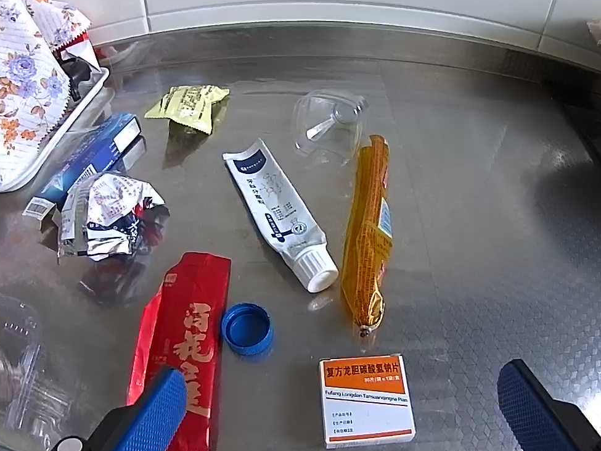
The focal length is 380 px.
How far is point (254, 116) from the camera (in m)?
0.383
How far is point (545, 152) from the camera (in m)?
0.391
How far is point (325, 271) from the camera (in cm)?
24.6
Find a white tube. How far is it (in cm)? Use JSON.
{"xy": [278, 210], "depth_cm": 29.3}
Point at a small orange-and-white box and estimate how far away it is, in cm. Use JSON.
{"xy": [364, 391], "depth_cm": 20.5}
